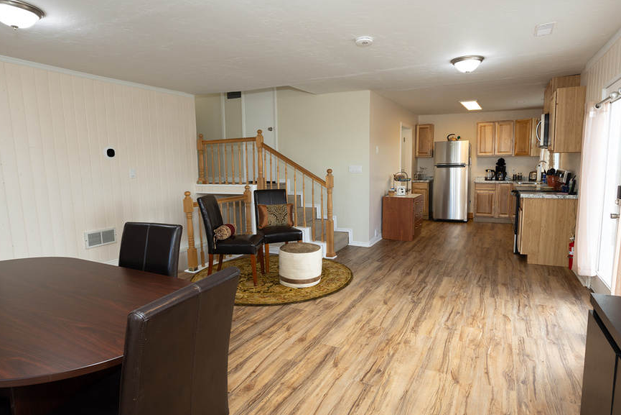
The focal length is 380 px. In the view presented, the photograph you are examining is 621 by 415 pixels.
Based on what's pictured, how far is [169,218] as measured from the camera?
17.8 ft

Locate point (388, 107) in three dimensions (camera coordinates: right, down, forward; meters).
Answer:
(1.35, -1.71, 6.41)

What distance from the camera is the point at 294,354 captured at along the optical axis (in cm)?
258

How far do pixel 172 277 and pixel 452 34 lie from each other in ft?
9.11

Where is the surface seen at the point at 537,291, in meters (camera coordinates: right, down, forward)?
(2.27, 0.84, 3.68)

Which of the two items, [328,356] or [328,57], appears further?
[328,57]

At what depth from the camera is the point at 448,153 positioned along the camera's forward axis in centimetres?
796

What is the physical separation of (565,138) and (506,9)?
2.25 m

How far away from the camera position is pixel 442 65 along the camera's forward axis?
3980mm

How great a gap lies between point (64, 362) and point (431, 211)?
27.1 feet

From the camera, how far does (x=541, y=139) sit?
4.84 m

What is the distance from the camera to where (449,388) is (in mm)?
2162

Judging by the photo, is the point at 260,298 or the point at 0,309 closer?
the point at 0,309

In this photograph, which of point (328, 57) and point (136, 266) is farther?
point (328, 57)

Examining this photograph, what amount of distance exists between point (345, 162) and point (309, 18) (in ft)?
10.5

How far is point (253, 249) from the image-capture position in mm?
3926

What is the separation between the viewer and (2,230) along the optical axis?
363 cm

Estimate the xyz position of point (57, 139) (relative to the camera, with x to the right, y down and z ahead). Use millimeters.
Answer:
(-2661, -711, 4055)

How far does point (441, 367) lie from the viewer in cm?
238

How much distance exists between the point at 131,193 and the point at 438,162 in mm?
6085

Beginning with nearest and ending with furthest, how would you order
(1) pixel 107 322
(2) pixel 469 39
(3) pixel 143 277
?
(1) pixel 107 322, (3) pixel 143 277, (2) pixel 469 39

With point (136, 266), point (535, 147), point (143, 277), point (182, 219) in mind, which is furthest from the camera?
point (535, 147)

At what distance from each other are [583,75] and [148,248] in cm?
493
